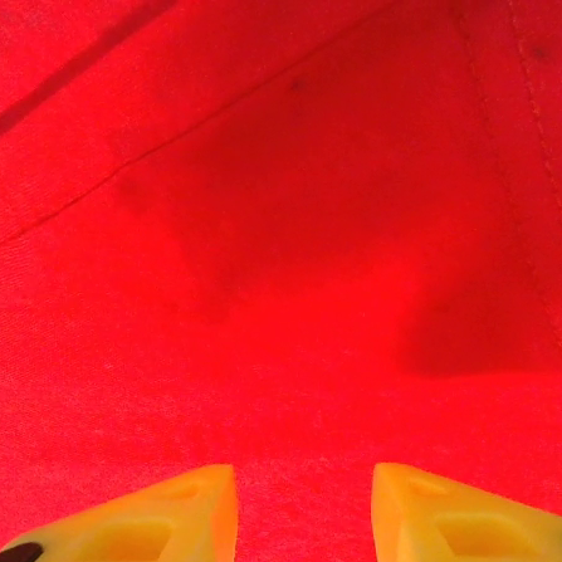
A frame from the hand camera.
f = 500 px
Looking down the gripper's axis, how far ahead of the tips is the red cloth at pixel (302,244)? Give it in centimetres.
around 2.3 cm

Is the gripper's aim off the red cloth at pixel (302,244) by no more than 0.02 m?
no

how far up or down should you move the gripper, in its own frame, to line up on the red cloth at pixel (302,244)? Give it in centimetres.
up 4.0 cm

